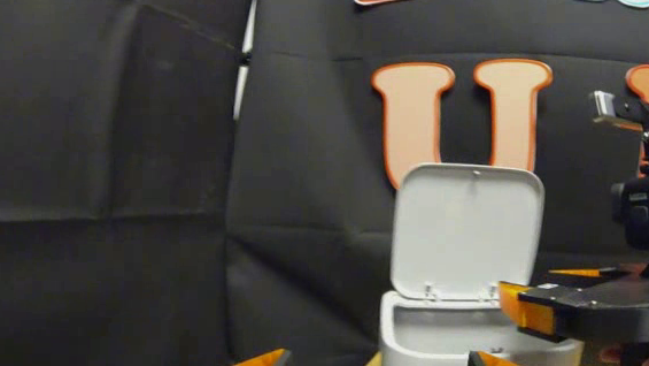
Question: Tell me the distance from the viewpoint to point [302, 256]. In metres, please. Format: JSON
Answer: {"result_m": 0.792}

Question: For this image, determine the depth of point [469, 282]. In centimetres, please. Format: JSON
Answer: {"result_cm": 48.2}

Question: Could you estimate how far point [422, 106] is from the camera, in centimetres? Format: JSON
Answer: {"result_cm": 69.0}

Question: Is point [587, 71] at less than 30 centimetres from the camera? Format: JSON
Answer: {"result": false}

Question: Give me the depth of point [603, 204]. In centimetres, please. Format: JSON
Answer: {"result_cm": 52.5}

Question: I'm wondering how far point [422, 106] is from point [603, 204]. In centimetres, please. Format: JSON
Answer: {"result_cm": 41.4}

